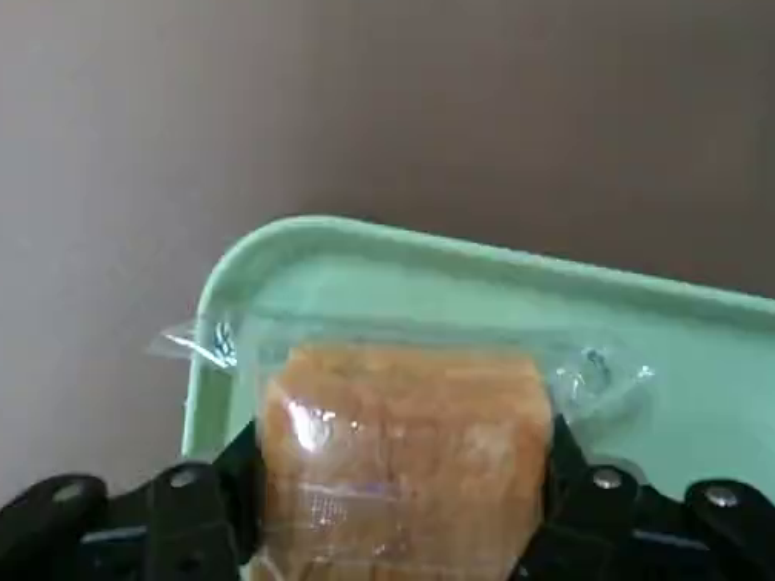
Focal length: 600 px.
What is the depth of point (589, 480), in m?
0.103
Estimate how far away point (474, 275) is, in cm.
17.0
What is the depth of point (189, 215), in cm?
17.4
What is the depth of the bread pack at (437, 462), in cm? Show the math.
True span ≈ 5.6 cm
Endpoints: (265, 462), (546, 462)
Apparent span = 546 − 265 = 281 px
Distance = focal length × true span / apparent span = 600 × 5.6 / 281 = 12.0 cm
